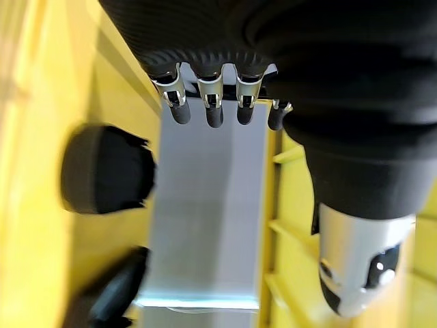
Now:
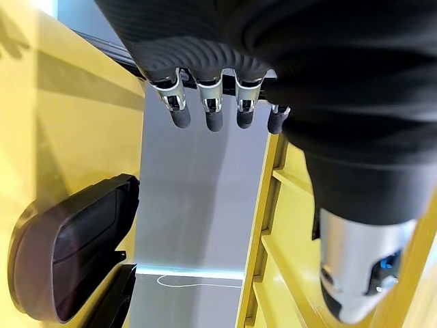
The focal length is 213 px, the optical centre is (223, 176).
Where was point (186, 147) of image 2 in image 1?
[194, 167]
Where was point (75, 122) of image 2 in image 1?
[123, 73]
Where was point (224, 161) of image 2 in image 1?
[229, 178]
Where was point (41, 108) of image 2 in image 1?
[108, 42]
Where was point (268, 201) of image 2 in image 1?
[275, 183]
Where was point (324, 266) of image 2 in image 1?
on the gripper
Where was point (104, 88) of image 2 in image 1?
[140, 67]
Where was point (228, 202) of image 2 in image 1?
[236, 219]
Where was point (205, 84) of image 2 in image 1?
on the gripper
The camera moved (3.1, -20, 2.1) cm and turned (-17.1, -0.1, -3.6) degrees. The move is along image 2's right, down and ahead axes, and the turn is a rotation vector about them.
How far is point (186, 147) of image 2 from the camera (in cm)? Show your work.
Match in image 1: (194, 167)
Lens distortion: small
Without the rotation = (194, 167) rotated by (17.1, 0.1, 3.6) degrees = (195, 99)
Disparity in y = 99 - 147 = -48 px
Pixels from centre = 99 - 176 = -77 px
Depth = (focal length * move down - pixels from centre * move ahead) / disparity = (213 * (-20) - (-77) * 2.1) / (-48) = (-4260 - (-161.7)) / (-48) = -4098.3 / (-48) = 85.4 cm
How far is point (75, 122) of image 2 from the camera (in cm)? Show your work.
Match in image 1: (123, 73)
Lens distortion: small
Without the rotation = (123, 73) rotated by (17.1, 0.1, 3.6) degrees = (111, -30)
Disparity in y = -30 - 122 = -152 px
Pixels from centre = -30 - 176 = -206 px
Depth = (focal length * move down - pixels from centre * move ahead) / disparity = (213 * (-20) - (-206) * 2.1) / (-152) = (-4260 - (-432.6)) / (-152) = -3827.4 / (-152) = 25.2 cm
